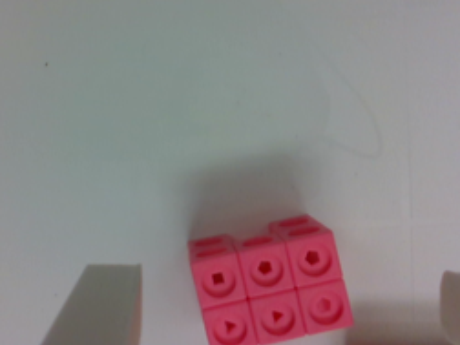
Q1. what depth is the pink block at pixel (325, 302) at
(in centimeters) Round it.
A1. About 23 cm from the camera.

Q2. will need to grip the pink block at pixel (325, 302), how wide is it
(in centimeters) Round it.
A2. About 2 cm, judging by the image.

